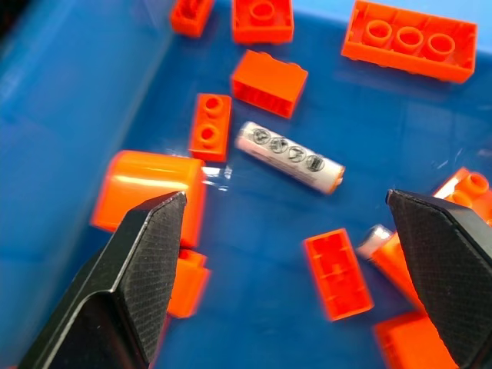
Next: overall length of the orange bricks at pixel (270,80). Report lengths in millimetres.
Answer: 37 millimetres
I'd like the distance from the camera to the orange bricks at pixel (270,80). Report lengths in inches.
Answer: 6.1 inches
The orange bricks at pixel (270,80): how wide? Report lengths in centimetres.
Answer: 2.6 centimetres
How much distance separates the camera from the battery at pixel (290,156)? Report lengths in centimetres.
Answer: 14.5 centimetres
